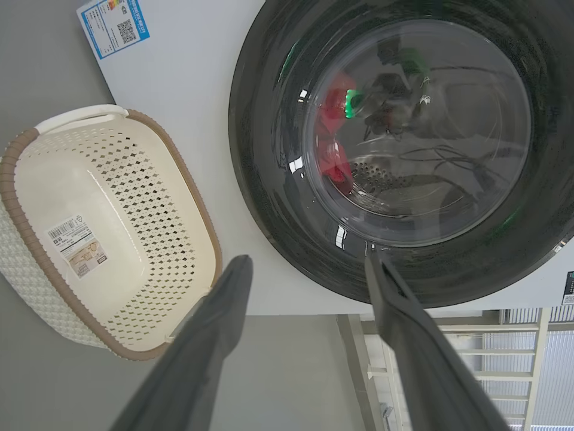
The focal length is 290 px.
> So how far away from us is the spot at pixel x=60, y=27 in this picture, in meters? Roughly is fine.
Approx. 0.43 meters.
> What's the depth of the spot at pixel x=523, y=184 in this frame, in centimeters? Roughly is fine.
Approx. 33 centimeters.
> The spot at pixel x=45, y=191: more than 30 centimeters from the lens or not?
Yep.
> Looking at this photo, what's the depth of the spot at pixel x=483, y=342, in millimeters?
Approx. 1328 millimeters.
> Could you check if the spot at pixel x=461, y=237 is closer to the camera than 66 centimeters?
Yep.
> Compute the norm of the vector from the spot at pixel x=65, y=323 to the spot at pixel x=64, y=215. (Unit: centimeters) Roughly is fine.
Approx. 16 centimeters.
